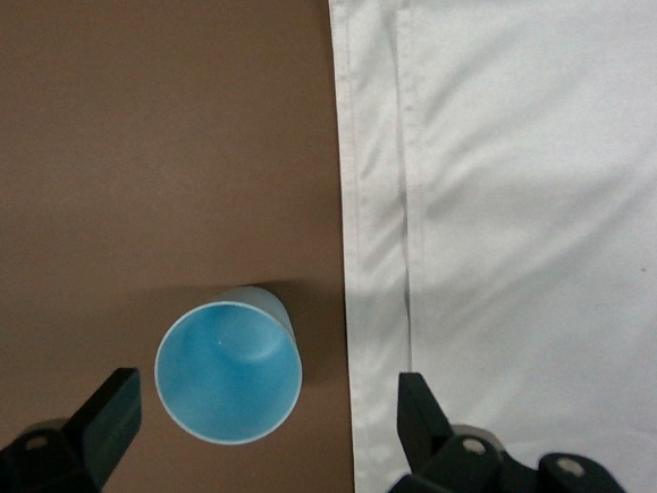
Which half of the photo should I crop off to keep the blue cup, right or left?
right
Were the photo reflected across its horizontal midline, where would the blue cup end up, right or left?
left
